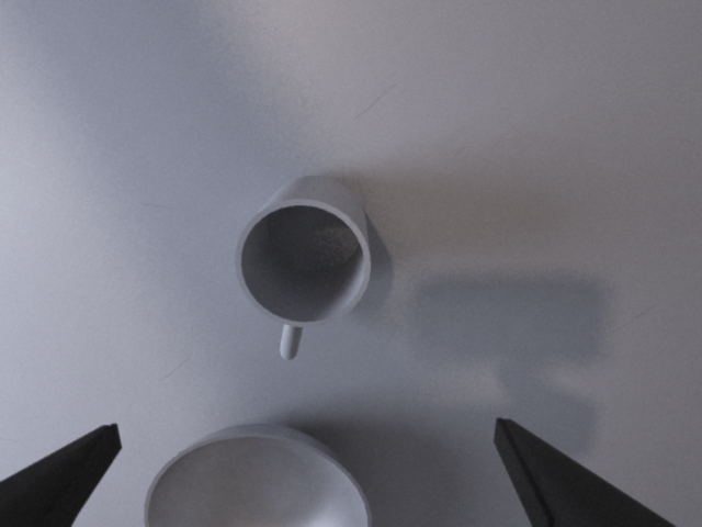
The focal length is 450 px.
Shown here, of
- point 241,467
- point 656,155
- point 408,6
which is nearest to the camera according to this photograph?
point 408,6

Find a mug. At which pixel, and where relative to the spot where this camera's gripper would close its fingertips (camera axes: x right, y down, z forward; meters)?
(305, 256), offset (-0.019, -0.048, 0.182)

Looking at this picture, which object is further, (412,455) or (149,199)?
(412,455)

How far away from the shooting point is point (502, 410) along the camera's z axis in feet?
1.122

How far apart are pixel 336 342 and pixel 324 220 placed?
0.091 m

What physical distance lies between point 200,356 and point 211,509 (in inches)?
5.23

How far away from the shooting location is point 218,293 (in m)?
0.312

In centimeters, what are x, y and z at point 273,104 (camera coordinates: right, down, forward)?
(-4.7, -9.6, 27.2)

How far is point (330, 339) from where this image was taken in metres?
0.323

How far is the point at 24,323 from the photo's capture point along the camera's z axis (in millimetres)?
320

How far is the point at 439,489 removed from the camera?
367 millimetres

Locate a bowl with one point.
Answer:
[256, 483]

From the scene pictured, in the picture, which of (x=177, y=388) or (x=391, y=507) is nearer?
(x=177, y=388)

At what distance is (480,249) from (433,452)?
0.553 feet

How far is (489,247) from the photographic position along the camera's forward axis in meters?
0.300

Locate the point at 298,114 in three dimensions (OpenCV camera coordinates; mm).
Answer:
(-32, -90, 274)

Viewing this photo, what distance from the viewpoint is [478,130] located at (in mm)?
276

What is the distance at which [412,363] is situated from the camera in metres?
0.329

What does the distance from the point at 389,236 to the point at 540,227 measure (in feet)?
0.324
